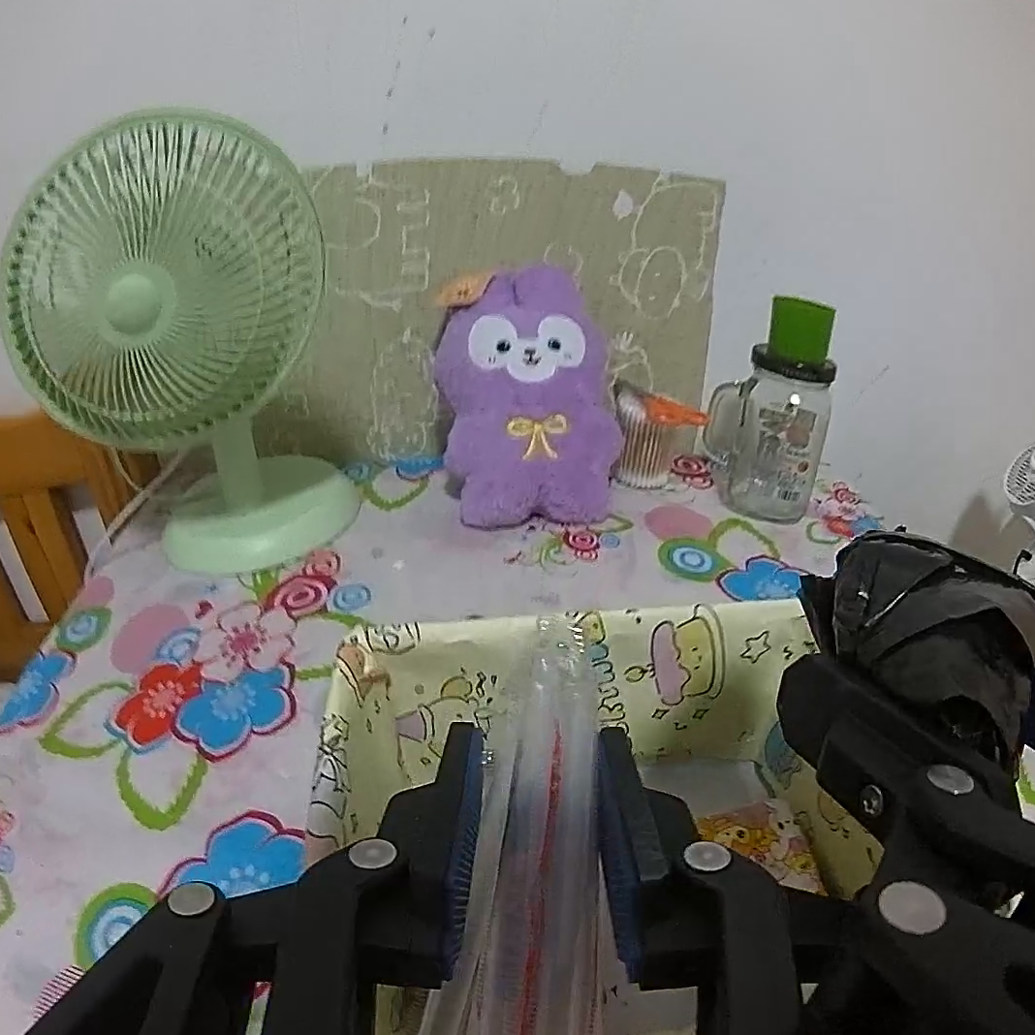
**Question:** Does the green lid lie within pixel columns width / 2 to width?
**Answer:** yes

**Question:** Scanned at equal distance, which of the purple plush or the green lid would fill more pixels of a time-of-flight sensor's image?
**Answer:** the purple plush

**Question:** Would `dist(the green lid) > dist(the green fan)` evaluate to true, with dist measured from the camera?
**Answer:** yes

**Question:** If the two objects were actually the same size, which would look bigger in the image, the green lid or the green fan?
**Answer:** the green fan

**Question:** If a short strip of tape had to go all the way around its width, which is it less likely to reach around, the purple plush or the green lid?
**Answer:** the purple plush

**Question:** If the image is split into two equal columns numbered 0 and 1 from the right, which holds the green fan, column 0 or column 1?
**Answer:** column 1

